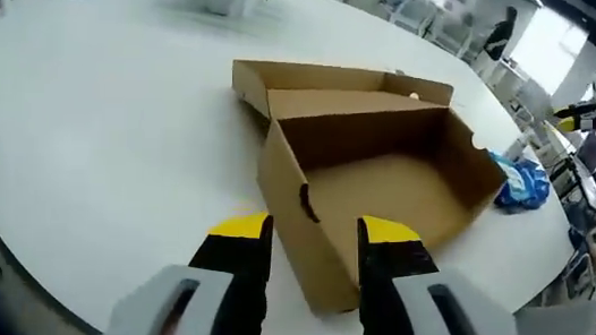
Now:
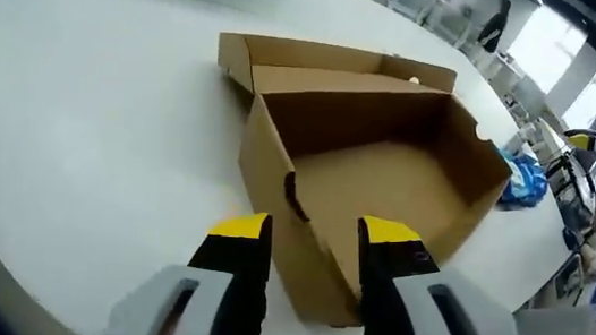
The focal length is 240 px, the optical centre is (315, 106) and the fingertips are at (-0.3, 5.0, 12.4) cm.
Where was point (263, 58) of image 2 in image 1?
[276, 83]
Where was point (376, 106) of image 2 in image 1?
[380, 123]
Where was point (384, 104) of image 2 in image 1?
[387, 121]
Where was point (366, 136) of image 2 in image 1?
[372, 150]
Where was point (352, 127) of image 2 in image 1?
[356, 143]
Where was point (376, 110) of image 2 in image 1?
[377, 127]
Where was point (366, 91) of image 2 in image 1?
[371, 111]
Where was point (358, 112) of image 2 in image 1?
[361, 130]
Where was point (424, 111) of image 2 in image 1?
[424, 125]
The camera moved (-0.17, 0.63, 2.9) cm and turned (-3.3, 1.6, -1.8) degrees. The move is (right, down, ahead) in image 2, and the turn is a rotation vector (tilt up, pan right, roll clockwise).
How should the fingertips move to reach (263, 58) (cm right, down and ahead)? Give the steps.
Match in image 1: (276, 83)
Lens distortion: small
Corrected for the turn = (276, 83) rotated by (3.3, -1.6, 1.8) degrees = (270, 67)
Disparity in y = 67 − 58 = 9 px, too small to triangulate
Depth ≈ 29.5 cm
Right of the camera ≈ -6.6 cm
Down from the camera ≈ -6.2 cm
Offset = (right, down, depth) − fingertips = (-6.6, -6.2, 29.5) − (-0.3, 5.0, 12.4) = (-6.3, -11.2, 17.1) cm
Between the fingers? no
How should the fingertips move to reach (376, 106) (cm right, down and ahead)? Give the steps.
Match in image 1: (380, 123)
Lens distortion: small
Corrected for the turn = (380, 123) rotated by (3.3, -1.6, 1.8) degrees = (372, 111)
Disparity in y = 111 − 106 = 5 px, too small to triangulate
Depth ≈ 25.2 cm
Right of the camera ≈ 6.6 cm
Down from the camera ≈ 0.0 cm
Offset = (right, down, depth) − fingertips = (6.6, 0.0, 25.2) − (-0.3, 5.0, 12.4) = (6.9, -5.0, 12.8) cm
Between the fingers? no
